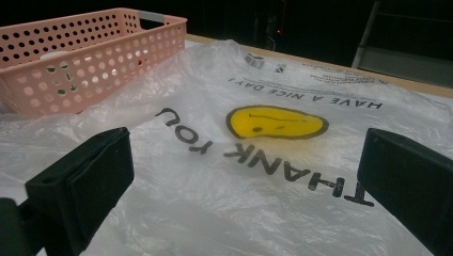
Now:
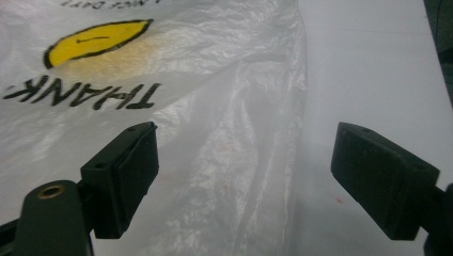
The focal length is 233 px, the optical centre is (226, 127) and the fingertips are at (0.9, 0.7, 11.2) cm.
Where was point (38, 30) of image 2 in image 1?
[215, 97]
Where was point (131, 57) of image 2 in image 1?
[319, 148]
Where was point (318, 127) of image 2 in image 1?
out of view
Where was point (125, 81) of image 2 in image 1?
[320, 169]
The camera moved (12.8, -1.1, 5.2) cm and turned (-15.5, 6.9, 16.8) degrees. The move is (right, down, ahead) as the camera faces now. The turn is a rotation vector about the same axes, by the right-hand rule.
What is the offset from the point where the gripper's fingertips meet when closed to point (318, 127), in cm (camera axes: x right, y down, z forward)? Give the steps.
In image 1: out of view, so can't triangulate
Depth ~ 13.2 cm
Right of the camera = (x - centre x) * depth / focal length = (318 - 226) * 13.2 / 233 = 5.2 cm
Down from the camera = (y - centre y) * depth / focal length = (127 - 127) * 13.2 / 233 = 0.0 cm
From the fingertips = (right, down, depth) - fingertips = (5.2, 0.0, 13.2) - (0.9, 0.7, 11.2) = (4.3, -0.7, 2.0) cm
Between the fingers? no
